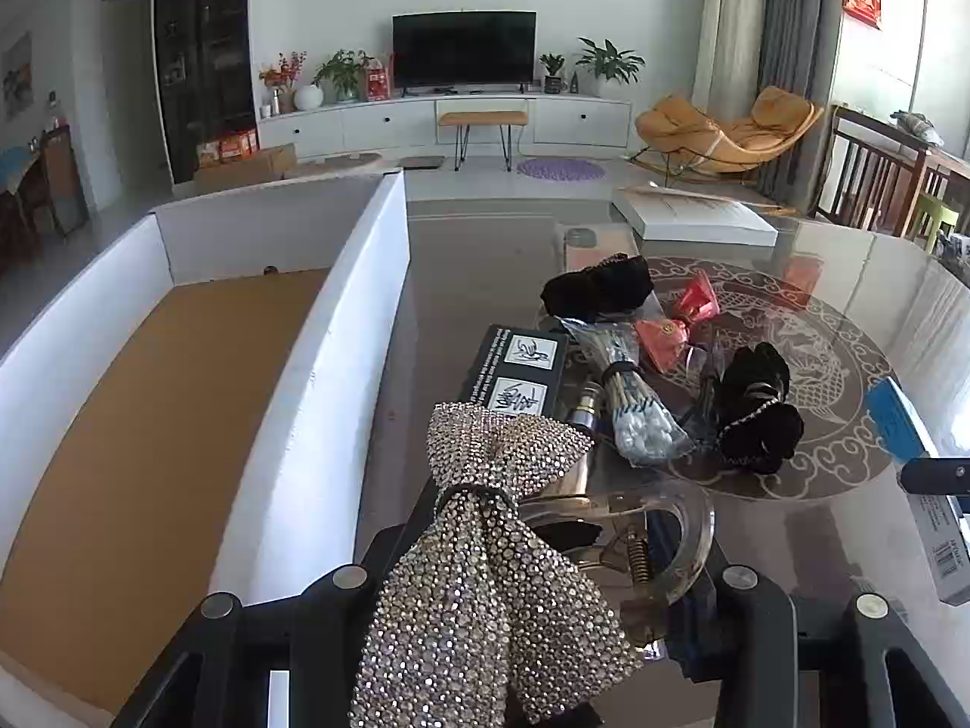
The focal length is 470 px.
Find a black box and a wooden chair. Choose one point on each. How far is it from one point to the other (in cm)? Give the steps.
Black box: pixel (514, 368), depth ≈ 29.8 cm
Wooden chair: pixel (877, 179), depth ≈ 180.0 cm
Gap in the image plane ≈ 202.9 cm
Depth gap = 180.0 - 29.8 = 150.2 cm
Total distance = √(gap in the image plane² + depth gap²) = √(202.9² + 150.2²) = 252.4 cm
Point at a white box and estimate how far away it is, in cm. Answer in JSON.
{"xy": [325, 376], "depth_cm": 20.0}
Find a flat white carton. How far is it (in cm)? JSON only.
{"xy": [703, 217], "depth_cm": 57.1}
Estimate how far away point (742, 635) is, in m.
0.066
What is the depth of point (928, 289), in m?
0.552
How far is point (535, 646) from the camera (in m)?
0.077
